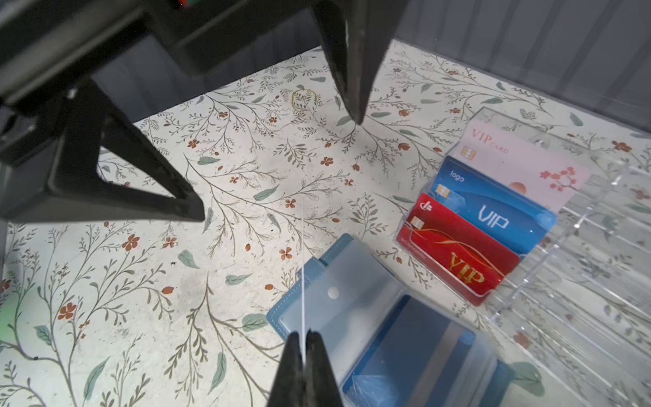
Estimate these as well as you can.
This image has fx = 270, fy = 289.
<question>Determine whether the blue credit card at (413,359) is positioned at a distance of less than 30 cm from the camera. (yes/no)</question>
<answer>yes</answer>
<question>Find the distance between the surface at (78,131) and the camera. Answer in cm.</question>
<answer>8.9 cm</answer>
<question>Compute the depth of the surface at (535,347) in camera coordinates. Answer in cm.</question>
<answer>22.2 cm</answer>
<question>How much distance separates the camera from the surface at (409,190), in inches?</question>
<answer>12.7 in</answer>
